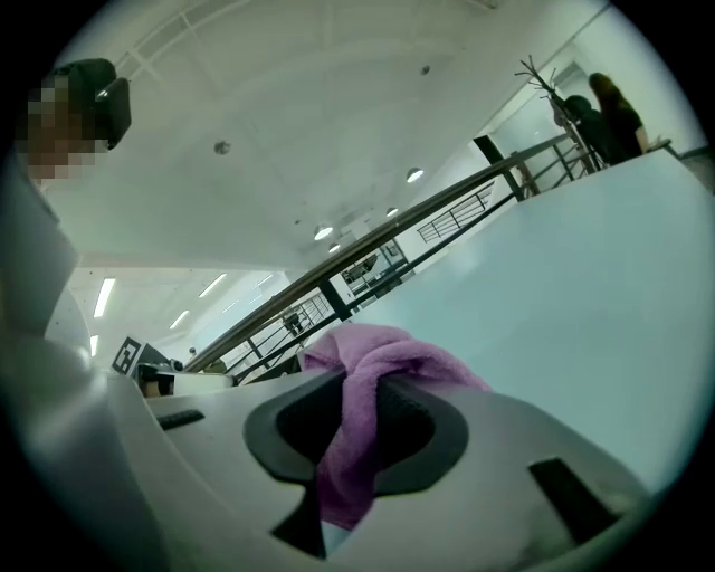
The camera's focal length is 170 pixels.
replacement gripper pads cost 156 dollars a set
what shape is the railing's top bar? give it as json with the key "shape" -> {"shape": "long and straight"}
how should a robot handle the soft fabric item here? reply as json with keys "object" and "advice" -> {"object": "purple cloth", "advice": "pinch a fold firmly and lift slowly so it doesn't slip or snag"}
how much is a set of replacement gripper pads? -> 156 dollars
the depth at the spot at pixel (268, 197)? In m, please. Answer in a sentence. -> The distance from the camera to the spot at pixel (268, 197) is 3.1 metres.
The spot at pixel (259, 140) is how far from the camera? In m, please. Answer in a sentence. -> The depth of the spot at pixel (259, 140) is 1.9 metres.
Find the real distance, not the image one, between the cloth located at (375, 374) and the spot at pixel (227, 152). In m, please. Answer in a sentence. -> The vector from the cloth located at (375, 374) to the spot at pixel (227, 152) has a length of 2.5 metres.
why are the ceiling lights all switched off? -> they aren't off, several are lit
